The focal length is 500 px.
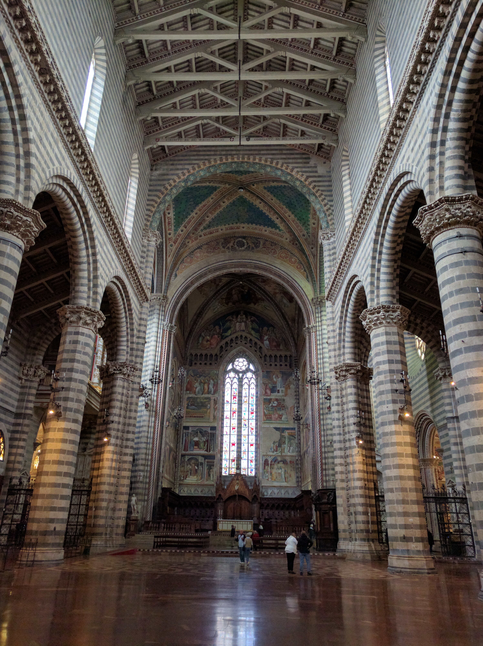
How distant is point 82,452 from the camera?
2781cm

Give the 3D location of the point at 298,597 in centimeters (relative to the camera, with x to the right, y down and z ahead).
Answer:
(94, 447, 810)

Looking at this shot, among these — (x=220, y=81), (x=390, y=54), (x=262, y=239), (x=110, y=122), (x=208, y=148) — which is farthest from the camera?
(x=262, y=239)

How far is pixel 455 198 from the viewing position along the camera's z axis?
10219 mm

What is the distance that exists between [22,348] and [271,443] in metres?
21.6

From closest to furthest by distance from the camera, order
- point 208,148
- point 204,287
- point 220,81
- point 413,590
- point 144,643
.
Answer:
point 144,643 → point 413,590 → point 220,81 → point 208,148 → point 204,287

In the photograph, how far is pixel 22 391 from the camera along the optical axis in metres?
21.2

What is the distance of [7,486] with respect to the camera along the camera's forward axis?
19531 millimetres

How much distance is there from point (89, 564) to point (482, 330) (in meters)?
11.2

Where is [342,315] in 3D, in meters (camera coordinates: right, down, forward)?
(4.11, -0.29, 20.12)

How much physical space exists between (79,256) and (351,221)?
9.20 m

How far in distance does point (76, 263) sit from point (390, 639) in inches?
526

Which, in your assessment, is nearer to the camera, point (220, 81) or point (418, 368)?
point (220, 81)

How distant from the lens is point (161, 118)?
2231cm

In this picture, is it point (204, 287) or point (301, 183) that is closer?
point (301, 183)

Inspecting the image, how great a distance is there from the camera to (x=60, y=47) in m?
12.9

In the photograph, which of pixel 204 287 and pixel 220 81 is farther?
pixel 204 287

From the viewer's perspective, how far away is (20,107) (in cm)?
1086

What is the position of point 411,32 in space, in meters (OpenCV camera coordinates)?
(4.37, -7.46, 12.77)

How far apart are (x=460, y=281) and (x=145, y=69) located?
604 inches

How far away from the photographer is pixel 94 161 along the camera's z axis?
48.5ft

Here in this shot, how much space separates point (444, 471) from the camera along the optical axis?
23.4m

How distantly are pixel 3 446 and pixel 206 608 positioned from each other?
16.7m
